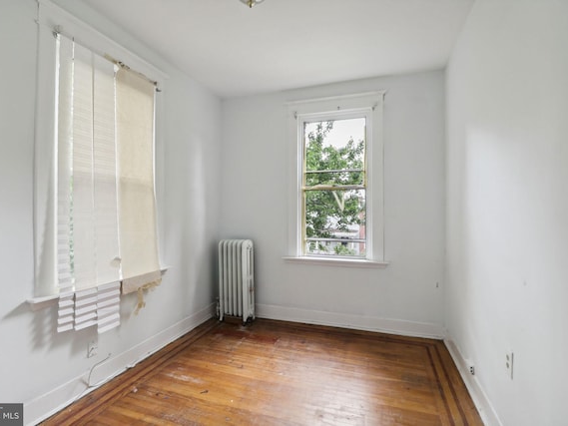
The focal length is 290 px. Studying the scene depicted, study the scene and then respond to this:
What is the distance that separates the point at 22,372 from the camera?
1.64 m

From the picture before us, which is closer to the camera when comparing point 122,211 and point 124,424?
point 124,424

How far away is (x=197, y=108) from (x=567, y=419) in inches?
138

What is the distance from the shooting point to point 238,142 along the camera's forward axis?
3701 mm

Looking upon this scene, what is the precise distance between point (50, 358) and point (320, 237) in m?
2.60

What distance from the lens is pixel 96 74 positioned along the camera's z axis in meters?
2.05

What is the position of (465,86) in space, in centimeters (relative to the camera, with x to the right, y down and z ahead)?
(139, -97, 231)

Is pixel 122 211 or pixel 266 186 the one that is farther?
pixel 266 186

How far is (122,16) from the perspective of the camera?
2140 mm

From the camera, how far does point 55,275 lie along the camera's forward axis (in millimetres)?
1787

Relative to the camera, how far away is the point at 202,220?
133 inches

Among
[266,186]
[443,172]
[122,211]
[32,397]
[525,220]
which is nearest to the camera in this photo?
[525,220]

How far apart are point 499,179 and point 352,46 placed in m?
1.66

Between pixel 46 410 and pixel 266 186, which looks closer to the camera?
pixel 46 410

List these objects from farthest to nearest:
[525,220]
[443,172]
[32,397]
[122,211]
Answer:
[443,172], [122,211], [32,397], [525,220]

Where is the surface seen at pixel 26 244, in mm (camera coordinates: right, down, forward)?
(-1514, 187, 1670)

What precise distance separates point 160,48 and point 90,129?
1.09 meters

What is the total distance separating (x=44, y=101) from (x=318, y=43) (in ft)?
6.79

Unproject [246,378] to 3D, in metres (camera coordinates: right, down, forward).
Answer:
(-0.30, 1.28, 2.26)

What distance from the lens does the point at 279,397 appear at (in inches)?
80.1

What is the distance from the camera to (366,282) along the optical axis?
10.6ft

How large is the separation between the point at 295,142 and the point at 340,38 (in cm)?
124

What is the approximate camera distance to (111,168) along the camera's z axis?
216 centimetres
